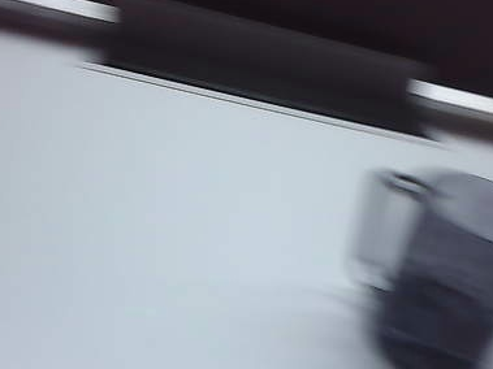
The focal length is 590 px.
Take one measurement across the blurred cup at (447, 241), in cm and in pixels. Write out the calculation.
Actual size ≈ 11.4 cm
Edges: (383, 355), (483, 178)
Size in pixels = √((483 − 383)² + (355 − 178)²) = 203 px
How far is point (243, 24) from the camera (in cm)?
65.5
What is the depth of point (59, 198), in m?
0.387
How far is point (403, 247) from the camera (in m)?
0.309
